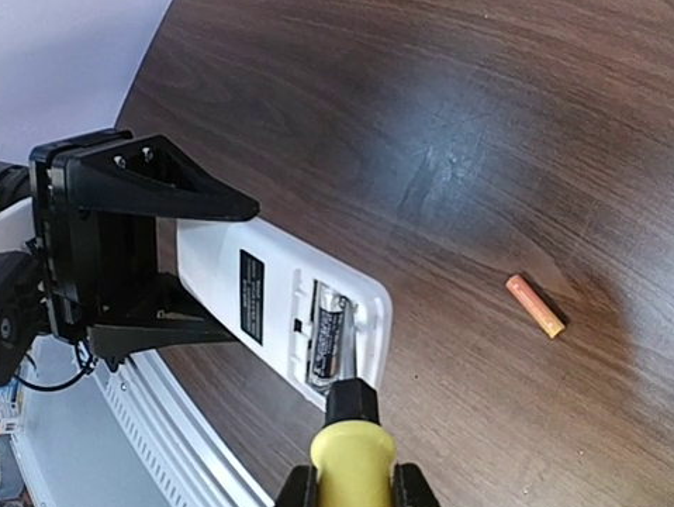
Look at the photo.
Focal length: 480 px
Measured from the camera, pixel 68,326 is 21.9 centimeters away.
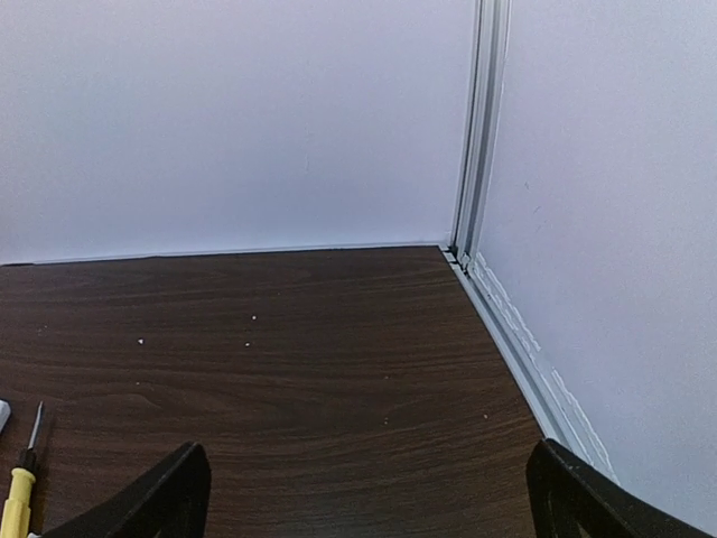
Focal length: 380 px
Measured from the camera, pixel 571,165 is 29.3 centimeters away.
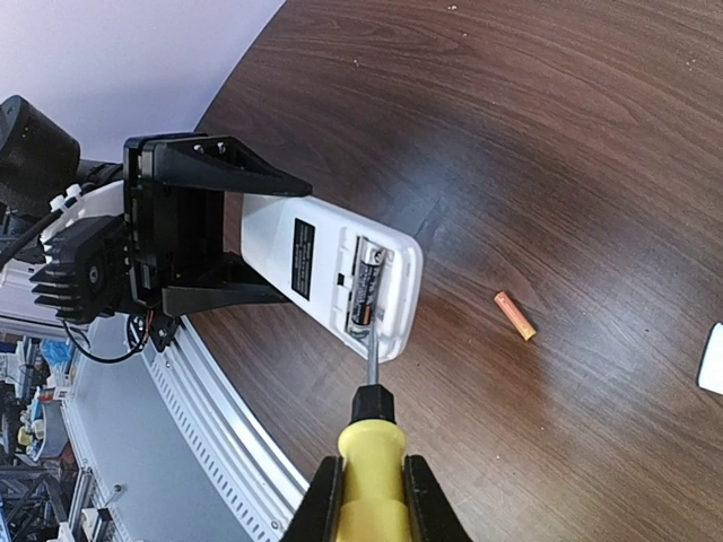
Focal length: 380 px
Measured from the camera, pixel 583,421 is 24.2 centimeters away.
